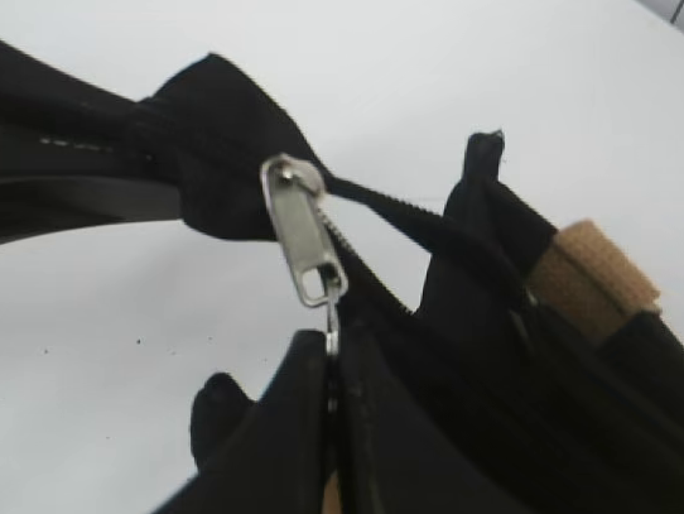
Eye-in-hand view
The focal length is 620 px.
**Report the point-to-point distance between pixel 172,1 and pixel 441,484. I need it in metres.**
About 0.460m, straight-line.

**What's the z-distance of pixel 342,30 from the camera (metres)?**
The depth is 0.430m.

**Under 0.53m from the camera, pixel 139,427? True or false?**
True

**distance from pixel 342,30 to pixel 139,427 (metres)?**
About 0.288m, straight-line.

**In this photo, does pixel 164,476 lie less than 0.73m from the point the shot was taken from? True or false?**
True

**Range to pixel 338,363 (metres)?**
Roughly 0.103m from the viewpoint.

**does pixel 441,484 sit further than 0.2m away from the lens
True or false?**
False

